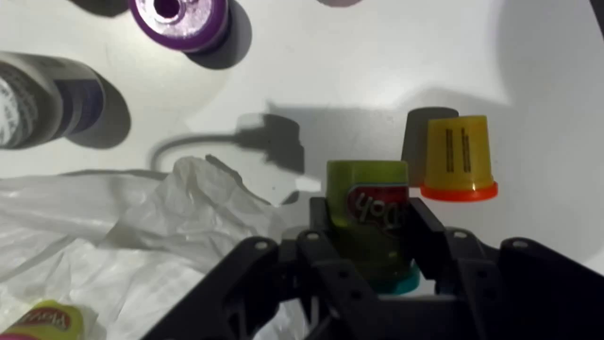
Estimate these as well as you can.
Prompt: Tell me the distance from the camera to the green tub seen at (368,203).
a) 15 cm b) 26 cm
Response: a

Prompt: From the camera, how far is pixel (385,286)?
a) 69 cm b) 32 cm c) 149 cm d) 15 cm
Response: d

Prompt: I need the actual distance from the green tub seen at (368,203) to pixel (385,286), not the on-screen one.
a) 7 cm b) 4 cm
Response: b

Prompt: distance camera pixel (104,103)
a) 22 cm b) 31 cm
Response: a

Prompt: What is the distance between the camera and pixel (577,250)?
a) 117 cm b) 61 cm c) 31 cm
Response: c

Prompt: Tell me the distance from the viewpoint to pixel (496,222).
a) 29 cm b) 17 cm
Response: a

